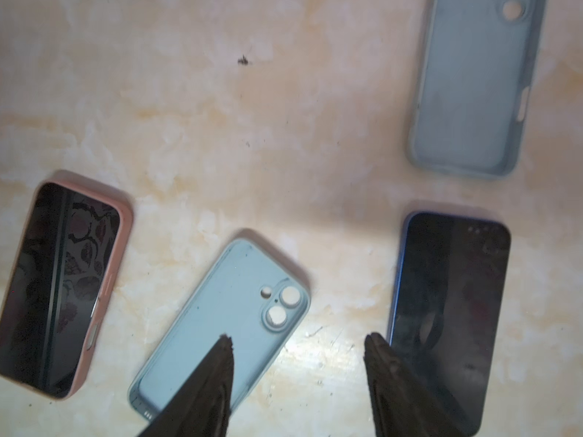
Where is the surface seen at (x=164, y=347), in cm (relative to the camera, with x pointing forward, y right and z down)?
(20.1, -9.9, 9.4)

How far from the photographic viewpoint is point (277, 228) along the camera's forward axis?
188 mm

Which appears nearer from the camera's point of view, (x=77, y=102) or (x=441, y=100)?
(x=441, y=100)

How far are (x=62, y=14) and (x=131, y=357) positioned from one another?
0.857 ft

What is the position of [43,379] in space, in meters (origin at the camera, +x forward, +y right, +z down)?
(0.200, -0.189, 0.115)

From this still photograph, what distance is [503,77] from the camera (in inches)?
6.65

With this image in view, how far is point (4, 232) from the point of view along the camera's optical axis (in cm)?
20.7

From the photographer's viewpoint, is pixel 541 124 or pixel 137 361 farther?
pixel 137 361

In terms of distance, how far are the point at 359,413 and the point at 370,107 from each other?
0.21 metres

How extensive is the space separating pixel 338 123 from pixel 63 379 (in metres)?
0.28

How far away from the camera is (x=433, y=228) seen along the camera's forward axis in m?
0.17

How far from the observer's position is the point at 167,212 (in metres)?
0.20

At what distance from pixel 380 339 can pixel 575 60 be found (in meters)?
0.24

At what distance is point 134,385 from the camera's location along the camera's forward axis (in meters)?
0.20

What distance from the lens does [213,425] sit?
0.08 meters

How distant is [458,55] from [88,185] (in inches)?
11.66

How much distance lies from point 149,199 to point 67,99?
10.0 cm

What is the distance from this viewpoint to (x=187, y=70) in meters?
0.19

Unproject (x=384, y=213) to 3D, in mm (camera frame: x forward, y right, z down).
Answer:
(182, 69, -4)

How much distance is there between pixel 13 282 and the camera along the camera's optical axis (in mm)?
198

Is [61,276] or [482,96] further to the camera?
[61,276]
